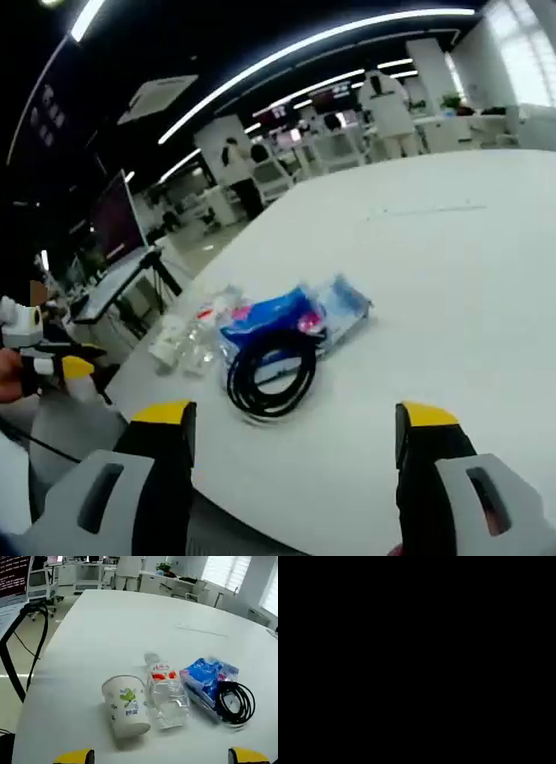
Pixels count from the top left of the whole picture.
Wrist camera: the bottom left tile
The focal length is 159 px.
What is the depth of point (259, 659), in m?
0.635
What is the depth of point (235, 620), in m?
1.174
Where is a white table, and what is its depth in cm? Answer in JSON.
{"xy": [141, 623], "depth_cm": 58.3}
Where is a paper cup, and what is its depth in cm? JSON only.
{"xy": [127, 705], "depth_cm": 21.3}
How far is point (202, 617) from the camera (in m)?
0.873
